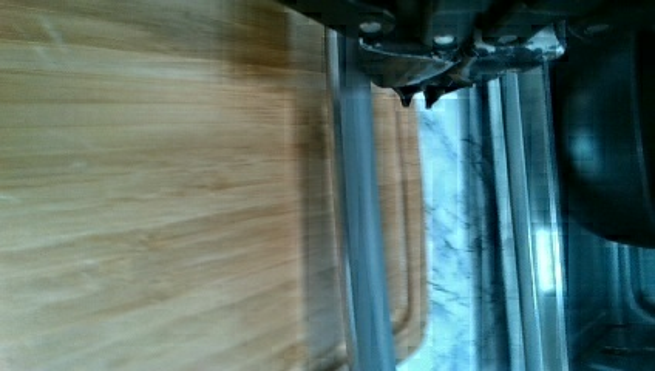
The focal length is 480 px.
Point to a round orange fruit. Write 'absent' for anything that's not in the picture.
absent
